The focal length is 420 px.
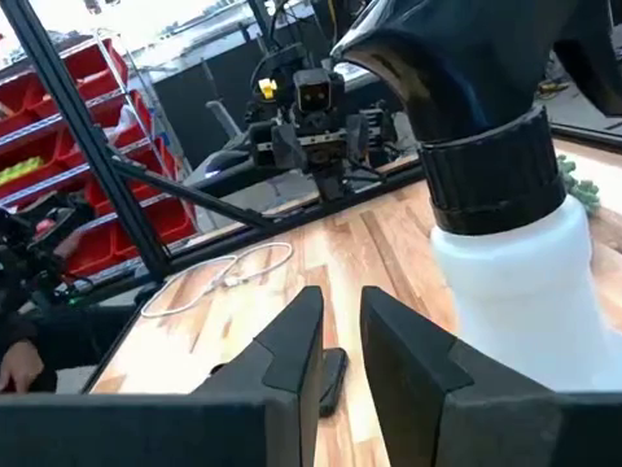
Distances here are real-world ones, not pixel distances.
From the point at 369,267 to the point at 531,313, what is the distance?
38.9cm

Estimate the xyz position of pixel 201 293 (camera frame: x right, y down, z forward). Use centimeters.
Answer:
(-16.4, 9.0, 62.8)

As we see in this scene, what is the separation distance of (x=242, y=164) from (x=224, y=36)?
254.5 centimetres

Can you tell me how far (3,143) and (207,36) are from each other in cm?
166.6

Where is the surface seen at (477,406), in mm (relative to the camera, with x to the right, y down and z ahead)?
(20, 21, 52)

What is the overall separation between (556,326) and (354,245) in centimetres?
45.8

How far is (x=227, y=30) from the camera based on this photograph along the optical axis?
3.163m

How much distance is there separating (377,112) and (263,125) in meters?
0.161

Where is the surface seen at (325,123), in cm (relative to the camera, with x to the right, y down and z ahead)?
(2.1, -15.2, 58.3)

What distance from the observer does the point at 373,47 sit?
10.9cm

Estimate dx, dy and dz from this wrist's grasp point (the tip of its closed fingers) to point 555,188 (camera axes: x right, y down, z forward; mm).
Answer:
(57, -31, 4)

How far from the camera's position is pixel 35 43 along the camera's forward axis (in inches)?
25.80

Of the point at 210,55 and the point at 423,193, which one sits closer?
the point at 423,193

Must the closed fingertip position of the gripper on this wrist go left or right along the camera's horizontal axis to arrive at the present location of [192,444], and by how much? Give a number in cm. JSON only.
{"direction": "left", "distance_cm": 1.9}

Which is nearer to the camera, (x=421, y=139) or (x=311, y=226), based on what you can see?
(x=421, y=139)

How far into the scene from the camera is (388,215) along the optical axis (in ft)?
2.059

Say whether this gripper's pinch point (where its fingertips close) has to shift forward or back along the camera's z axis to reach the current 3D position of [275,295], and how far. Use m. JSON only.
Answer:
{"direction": "forward", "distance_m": 0.427}

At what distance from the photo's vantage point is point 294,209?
769mm

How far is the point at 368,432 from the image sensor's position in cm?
29.5

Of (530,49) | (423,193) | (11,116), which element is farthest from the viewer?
(11,116)

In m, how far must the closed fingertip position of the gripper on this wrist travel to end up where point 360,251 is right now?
0.449

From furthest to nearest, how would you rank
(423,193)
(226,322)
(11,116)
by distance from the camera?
(11,116) > (423,193) > (226,322)

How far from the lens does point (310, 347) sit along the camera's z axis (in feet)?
0.228

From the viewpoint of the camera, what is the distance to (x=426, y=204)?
61.3cm

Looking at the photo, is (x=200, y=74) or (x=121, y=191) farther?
(x=200, y=74)

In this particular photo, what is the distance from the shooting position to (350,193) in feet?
2.366

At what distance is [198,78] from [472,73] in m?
3.436
